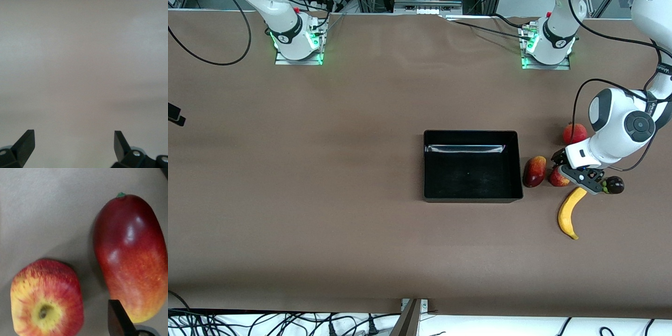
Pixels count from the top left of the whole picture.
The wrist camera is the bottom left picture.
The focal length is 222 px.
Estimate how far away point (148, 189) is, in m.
0.23
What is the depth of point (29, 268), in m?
0.20
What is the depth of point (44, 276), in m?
0.19
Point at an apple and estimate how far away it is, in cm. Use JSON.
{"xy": [46, 301], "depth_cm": 18.1}
